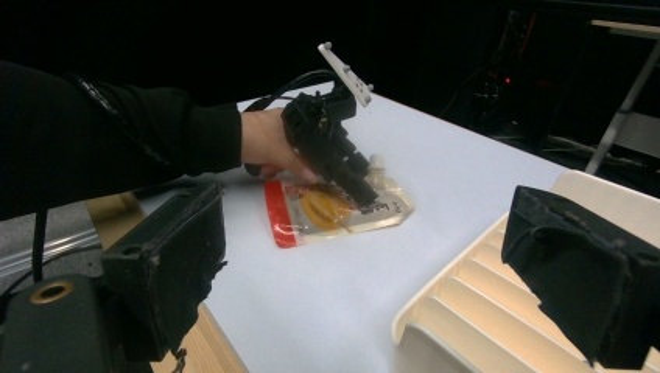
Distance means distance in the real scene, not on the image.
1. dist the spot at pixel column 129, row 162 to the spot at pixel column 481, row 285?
About 0.322 m
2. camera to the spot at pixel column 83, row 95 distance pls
About 0.289 m
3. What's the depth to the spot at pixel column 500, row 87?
About 1.860 m
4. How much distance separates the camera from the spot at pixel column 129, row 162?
About 0.320 m
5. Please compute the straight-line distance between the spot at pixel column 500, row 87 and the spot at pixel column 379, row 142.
About 1.649 m
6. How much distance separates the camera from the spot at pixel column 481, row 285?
About 0.237 m
